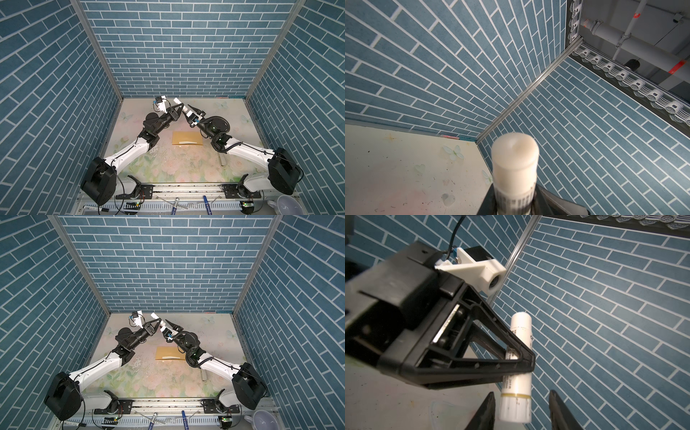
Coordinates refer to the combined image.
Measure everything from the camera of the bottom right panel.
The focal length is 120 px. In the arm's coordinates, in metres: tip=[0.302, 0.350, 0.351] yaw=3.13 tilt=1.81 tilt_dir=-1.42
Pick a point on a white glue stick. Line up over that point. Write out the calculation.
White glue stick: pixel (521, 330)
Spot straight below the gripper: (519, 396)
Error right in the image ≈ -0.022 m
Error up in the image ≈ 0.031 m
Image right, in the arm's axes = (cos(yaw), sin(yaw)) = (cos(3.13), sin(3.13)) = (-1.000, 0.012)
Image up, in the arm's axes = (-sin(yaw), cos(yaw)) = (-0.012, -1.000)
Move = error right × image right + error up × image up = -0.022 × (-1.000, 0.012) + 0.031 × (-0.012, -1.000) = (0.022, -0.031) m
Target = tip + move = (0.302, 0.350) + (0.022, -0.031) = (0.324, 0.319) m
Length of the move = √(0.022² + (-0.031)²) = 0.038 m
Lined up already (within 0.02 m)? 0.038 ≥ 0.02, so no
